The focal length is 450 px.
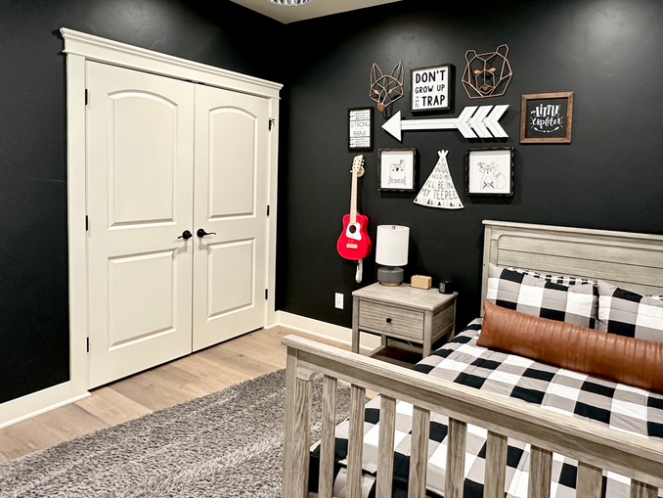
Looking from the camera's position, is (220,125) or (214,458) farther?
(220,125)

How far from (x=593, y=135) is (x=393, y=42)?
60.3 inches

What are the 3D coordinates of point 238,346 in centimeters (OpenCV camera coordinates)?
(-70, 73, 366)

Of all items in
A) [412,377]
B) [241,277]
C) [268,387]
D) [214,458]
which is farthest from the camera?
[241,277]

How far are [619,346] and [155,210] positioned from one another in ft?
9.03

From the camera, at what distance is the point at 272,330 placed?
404 cm

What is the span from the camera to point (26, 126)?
8.12 ft

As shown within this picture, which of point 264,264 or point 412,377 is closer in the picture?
point 412,377

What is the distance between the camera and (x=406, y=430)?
61.4 inches

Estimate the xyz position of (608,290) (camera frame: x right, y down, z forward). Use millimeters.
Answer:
(1389, 202, 2194)

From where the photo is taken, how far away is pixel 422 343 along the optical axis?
111 inches

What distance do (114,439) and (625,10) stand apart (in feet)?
11.5

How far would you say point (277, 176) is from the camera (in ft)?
12.8

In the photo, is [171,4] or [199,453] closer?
[199,453]

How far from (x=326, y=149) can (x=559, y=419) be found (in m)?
3.05

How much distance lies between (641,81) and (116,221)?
317cm

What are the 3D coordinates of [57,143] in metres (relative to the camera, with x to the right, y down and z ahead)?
(-1.50, -0.59, 2.60)

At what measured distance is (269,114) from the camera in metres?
3.74

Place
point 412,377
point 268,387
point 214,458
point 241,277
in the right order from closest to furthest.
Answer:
1. point 412,377
2. point 214,458
3. point 268,387
4. point 241,277

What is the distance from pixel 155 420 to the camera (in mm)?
2615

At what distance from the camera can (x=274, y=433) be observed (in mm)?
2472

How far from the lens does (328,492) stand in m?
1.33

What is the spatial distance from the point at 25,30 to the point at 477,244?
2849mm
